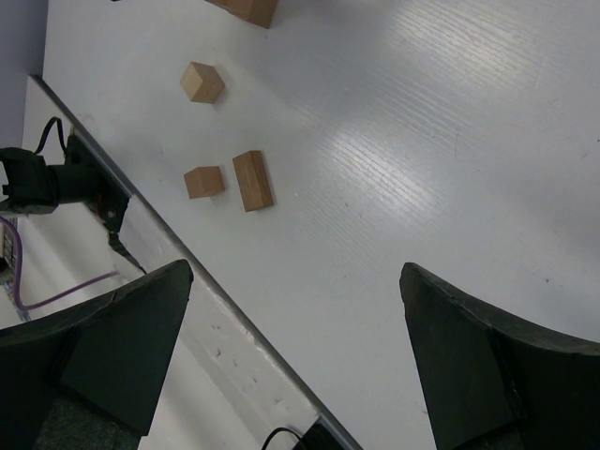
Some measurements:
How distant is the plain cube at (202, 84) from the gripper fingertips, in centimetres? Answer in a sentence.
It measures 30.3 cm.
